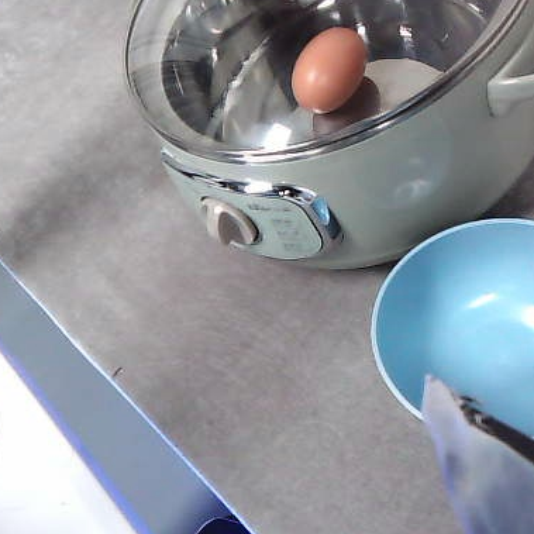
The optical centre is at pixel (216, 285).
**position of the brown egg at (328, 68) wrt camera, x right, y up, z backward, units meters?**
(0.070, 0.135, -0.396)

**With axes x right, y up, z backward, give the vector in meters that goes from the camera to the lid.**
(0.000, 0.172, -0.447)

